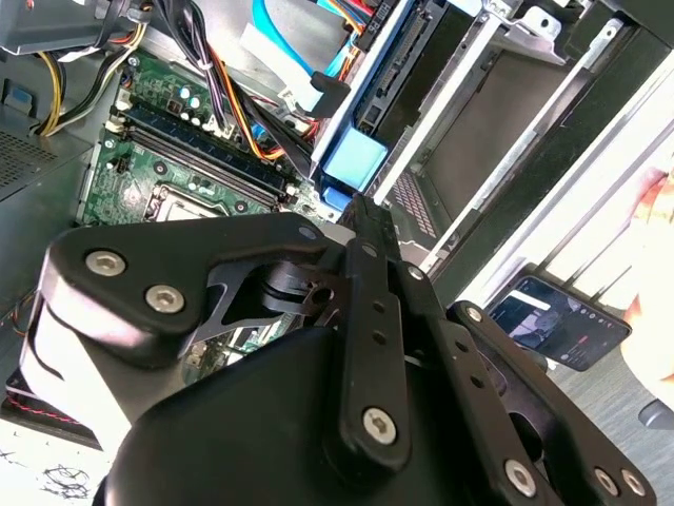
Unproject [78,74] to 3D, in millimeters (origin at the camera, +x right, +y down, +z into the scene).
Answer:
(-202, -138, 324)

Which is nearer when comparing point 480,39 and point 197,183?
point 480,39

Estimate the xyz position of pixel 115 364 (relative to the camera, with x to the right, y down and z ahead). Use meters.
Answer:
(-0.036, 0.019, 0.068)

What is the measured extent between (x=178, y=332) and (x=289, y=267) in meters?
0.043

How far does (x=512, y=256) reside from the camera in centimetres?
41.9

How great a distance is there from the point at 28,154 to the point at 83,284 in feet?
1.020

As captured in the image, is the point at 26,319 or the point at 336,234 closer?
the point at 336,234

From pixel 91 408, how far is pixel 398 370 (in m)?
0.053

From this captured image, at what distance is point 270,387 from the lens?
0.230ft

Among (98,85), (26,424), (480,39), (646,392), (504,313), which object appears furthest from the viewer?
(646,392)

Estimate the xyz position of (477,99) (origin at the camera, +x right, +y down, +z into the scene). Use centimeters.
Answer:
(10.8, -11.5, 31.7)

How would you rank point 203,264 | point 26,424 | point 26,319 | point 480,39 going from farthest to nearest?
point 26,319 → point 26,424 → point 480,39 → point 203,264

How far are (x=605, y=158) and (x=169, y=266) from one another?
1.328 ft

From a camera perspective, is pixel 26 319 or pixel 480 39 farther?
pixel 26 319

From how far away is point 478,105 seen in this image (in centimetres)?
30.7

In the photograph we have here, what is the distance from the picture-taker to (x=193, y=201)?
367 mm

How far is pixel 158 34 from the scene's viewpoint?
307 millimetres

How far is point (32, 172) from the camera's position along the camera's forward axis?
0.290 m

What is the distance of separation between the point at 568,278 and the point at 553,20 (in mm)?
324

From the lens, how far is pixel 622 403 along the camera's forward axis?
5.729ft

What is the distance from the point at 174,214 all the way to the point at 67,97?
121mm

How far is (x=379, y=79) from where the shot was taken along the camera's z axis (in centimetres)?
19.5

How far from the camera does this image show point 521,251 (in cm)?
41.5
